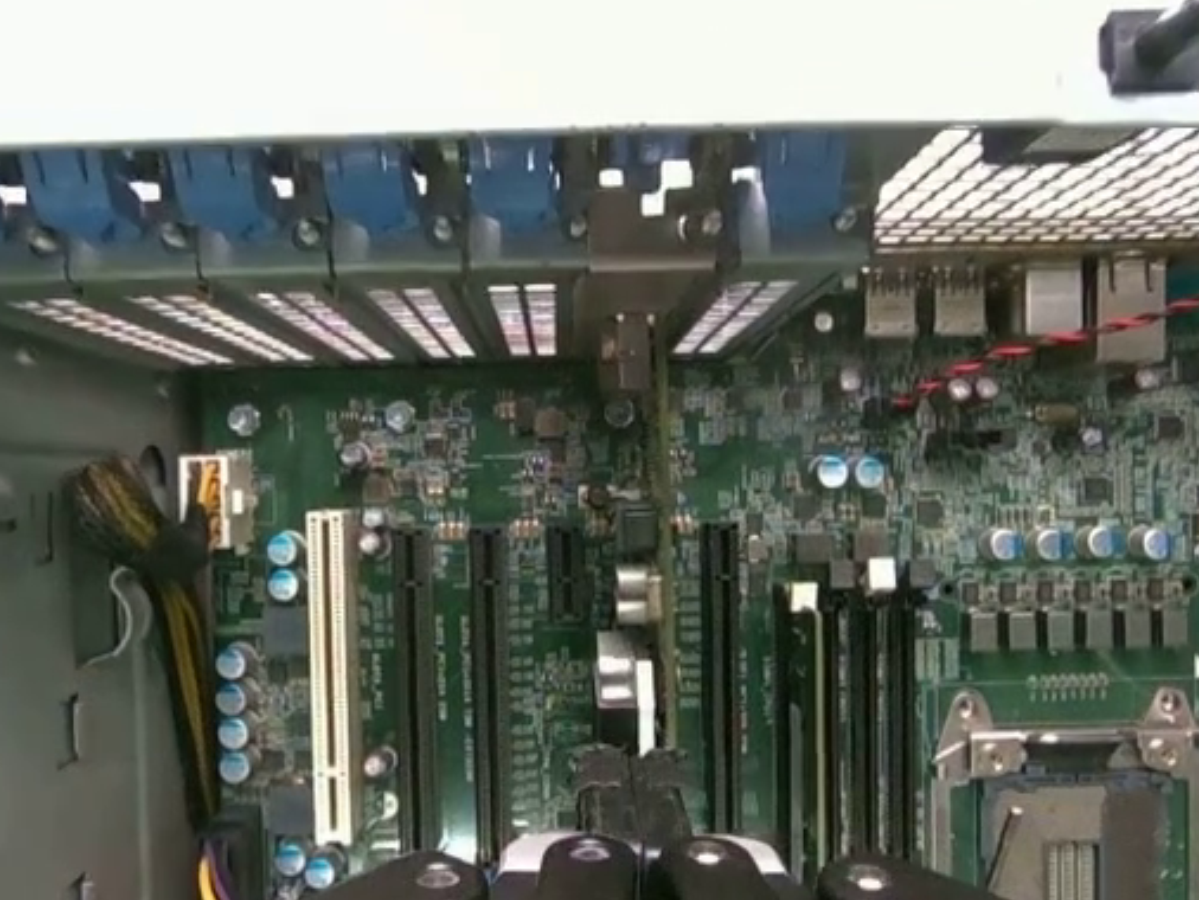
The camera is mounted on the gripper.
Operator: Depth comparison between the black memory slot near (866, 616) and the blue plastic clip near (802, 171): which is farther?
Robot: The black memory slot.
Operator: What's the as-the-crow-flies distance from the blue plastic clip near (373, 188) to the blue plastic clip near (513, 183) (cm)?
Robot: 1.9 centimeters.
